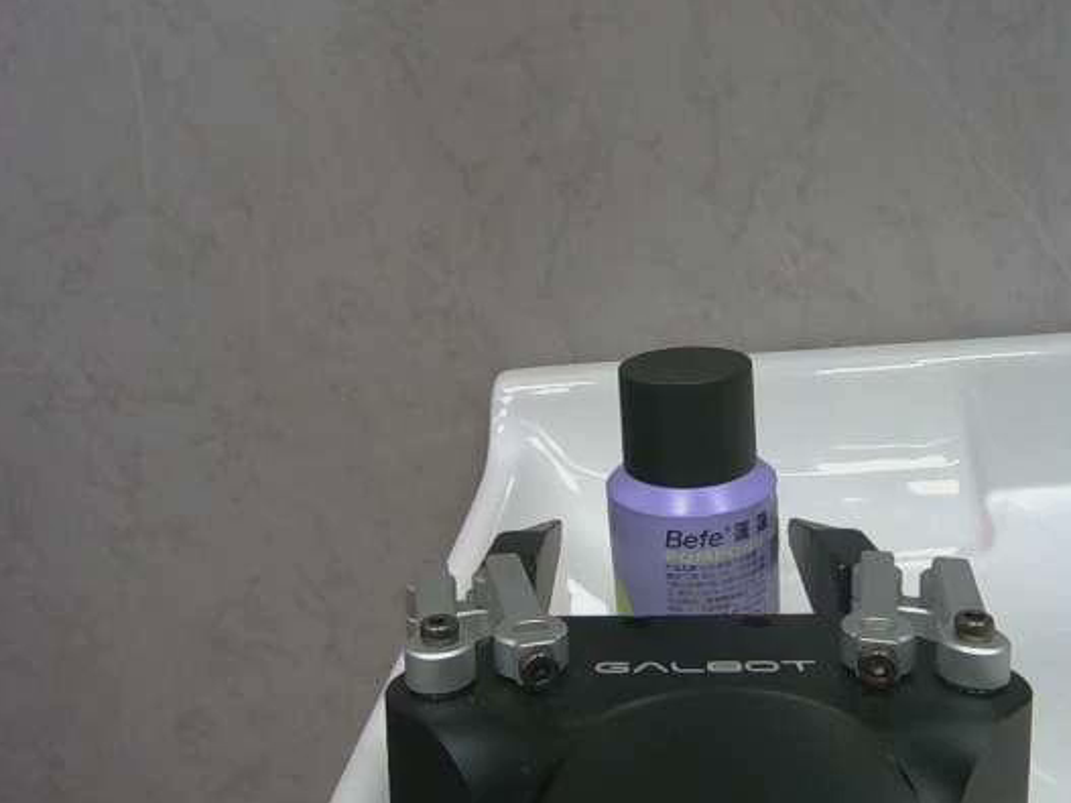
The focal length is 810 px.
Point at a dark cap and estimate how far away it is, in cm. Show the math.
Location: (685, 397)
Endpoints: (623, 421), (753, 413)
Apparent span = sqrt((753 - 623)^2 + (421 - 413)^2) = 130 px
Actual span: about 3.2 cm
Depth = focal length * actual span / apparent span = 810 * 3.2 / 130 = 19.9 cm
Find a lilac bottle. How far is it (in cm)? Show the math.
Location: (689, 495)
Endpoints: (608, 482), (774, 479)
Apparent span = sqrt((774 - 608)^2 + (482 - 479)^2) = 166 px
Actual span: about 4.2 cm
Depth = focal length * actual span / apparent span = 810 * 4.2 / 166 = 20.5 cm
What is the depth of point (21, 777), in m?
0.458
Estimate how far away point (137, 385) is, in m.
0.389
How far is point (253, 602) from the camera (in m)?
0.424
